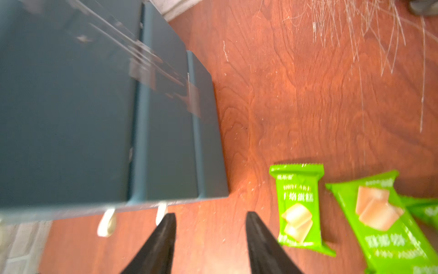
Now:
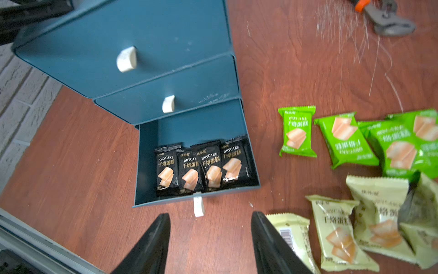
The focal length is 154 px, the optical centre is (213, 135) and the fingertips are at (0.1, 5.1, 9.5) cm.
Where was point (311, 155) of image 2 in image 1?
[326, 252]
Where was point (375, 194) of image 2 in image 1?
out of view
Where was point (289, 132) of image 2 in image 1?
[287, 211]
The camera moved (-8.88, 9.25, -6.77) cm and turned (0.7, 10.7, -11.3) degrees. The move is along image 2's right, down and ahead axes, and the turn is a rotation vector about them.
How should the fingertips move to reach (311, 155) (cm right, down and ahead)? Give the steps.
In image 1: (326, 252)
Lens distortion: small
With the camera's turn undone = (326, 252) rotated by (-0.7, -10.7, 11.3) degrees = (266, 259)
Shift in y = 259 − 155 = 104 px
Pixels from centre = 259 − 135 = 124 px
Depth = (focal length × move down − pixels from centre × move ahead) / shift = (154 × 9.25 − 124 × (-6.77)) / 104 = (1424.5 − (-839.48)) / 104 = 2263.98 / 104 = 21.8 cm
Right of the camera ≈ 14.1 cm
Down from the camera ≈ 2.6 cm
From the fingertips = (right, down, depth) − fingertips = (14.1, 2.6, 21.8) − (0.1, 5.1, 9.5) = (14.0, -2.5, 12.3) cm
Is that point where the fingertips would close? no
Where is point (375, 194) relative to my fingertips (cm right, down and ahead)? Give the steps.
In image 1: out of view, so can't triangulate
Depth by eye ≈ 17.3 cm
Right of the camera ≈ 18.4 cm
Down from the camera ≈ 6.3 cm
From the fingertips = (right, down, depth) − fingertips = (18.4, 6.3, 17.3) − (0.1, 5.1, 9.5) = (18.3, 1.2, 7.8) cm
Is that point where the fingertips would close? no
